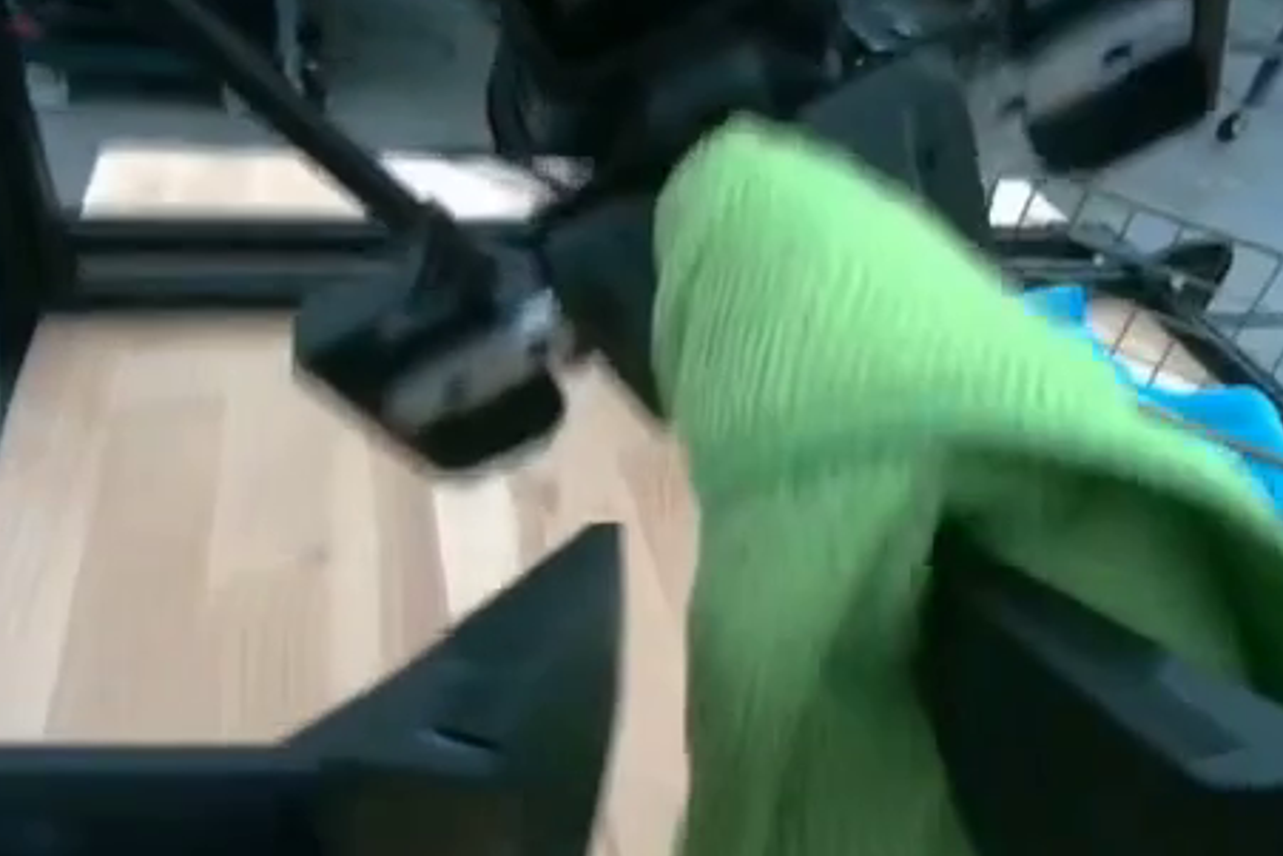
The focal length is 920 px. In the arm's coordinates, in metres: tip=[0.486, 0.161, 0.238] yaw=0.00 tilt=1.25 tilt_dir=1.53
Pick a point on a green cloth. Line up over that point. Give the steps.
Green cloth: pixel (883, 399)
Spot straight below the gripper: (774, 555)
Error right in the image ≈ 0.004 m
Error up in the image ≈ -0.008 m (as if seen from straight overhead; perspective puts the point's pixel above the landing spot)
Image right, in the arm's axes = (cos(yaw), sin(yaw)) = (cos(0.00), sin(0.00)) = (1.000, 0.000)
Image up, in the arm's axes = (-sin(yaw), cos(yaw)) = (0.000, 1.000)
Move = error right × image right + error up × image up = 0.004 × (1.000, 0.000) + (-0.008) × (0.000, 1.000) = (0.004, -0.008) m
Target = tip + move = (0.486, 0.161) + (0.004, -0.008) = (0.490, 0.153) m
Length of the move = √(0.004² + (-0.008)²) = 0.009 m
Lined up already (within 0.02 m)? 0.009 < 0.02, so yes
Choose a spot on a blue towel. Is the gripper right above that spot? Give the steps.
Blue towel: pixel (1236, 410)
Spot straight below the gripper: (774, 555)
Error right in the image ≈ 0.285 m
Error up in the image ≈ 0.280 m
Image right, in the arm's axes = (cos(yaw), sin(yaw)) = (cos(0.00), sin(0.00)) = (1.000, 0.000)
Image up, in the arm's axes = (-sin(yaw), cos(yaw)) = (0.000, 1.000)
Move = error right × image right + error up × image up = 0.285 × (1.000, 0.000) + 0.280 × (0.000, 1.000) = (0.285, 0.280) m
Target = tip + move = (0.486, 0.161) + (0.285, 0.280) = (0.771, 0.441) m
Length of the move = √(0.285² + 0.280²) = 0.400 m
Lined up (within 0.02 m)? 0.400 ≥ 0.02, so no
